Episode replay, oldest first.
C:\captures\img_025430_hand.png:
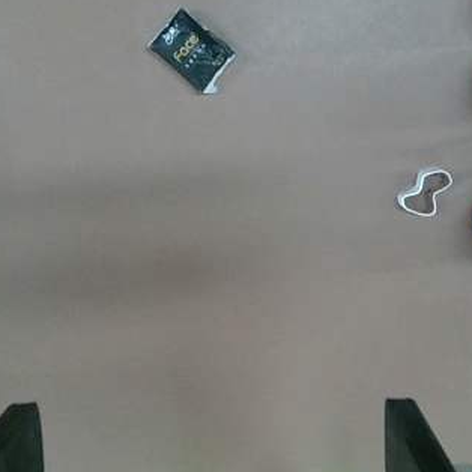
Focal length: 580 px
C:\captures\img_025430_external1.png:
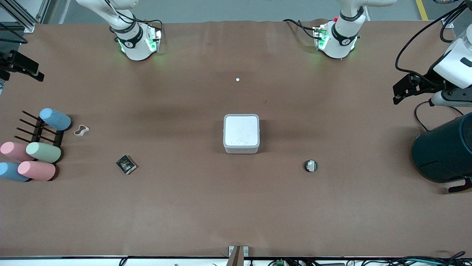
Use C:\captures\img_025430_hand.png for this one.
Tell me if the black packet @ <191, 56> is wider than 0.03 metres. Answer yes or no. yes
